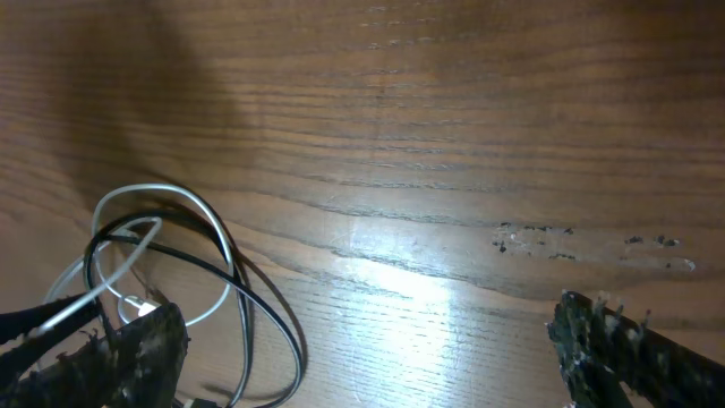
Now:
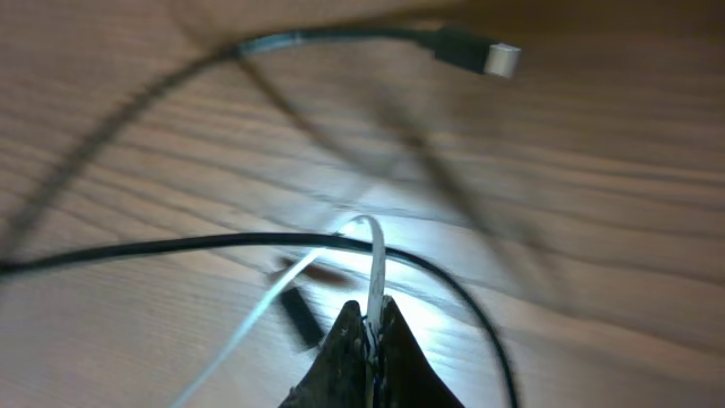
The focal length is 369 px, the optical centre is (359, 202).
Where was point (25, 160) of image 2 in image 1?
[15, 171]
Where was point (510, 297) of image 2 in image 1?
[307, 246]
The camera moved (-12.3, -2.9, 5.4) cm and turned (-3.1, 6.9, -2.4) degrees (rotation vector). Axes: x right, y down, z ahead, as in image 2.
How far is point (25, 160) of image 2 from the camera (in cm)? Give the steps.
Same point in image 1: (15, 171)
Lens distortion: small
With the camera's turn undone = (15, 171) rotated by (3.1, -6.9, 2.4) degrees = (-80, 128)
Disparity in x = -80 - 25 = -105 px
Pixels from centre = -80 - 359 = -439 px
Depth = (focal length · move right - pixels from centre · move ahead) / disparity = (369 · (-12.3) - (-439) · 5.4) / (-105) = (-4538.7 - (-2370.6)) / (-105) = -2168.1 / (-105) = 20.6 cm
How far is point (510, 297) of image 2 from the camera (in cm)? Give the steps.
Same point in image 1: (307, 246)
Lens distortion: small
With the camera's turn undone = (307, 246) rotated by (3.1, -6.9, 2.4) degrees = (260, 223)
Disparity in x = 260 - 510 = -250 px
Pixels from centre = 260 - 359 = -99 px
Depth = (focal length · move right - pixels from centre · move ahead) / disparity = (369 · (-12.3) - (-99) · 5.4) / (-250) = (-4538.7 - (-534.6)) / (-250) = -4004.1 / (-250) = 16.0 cm
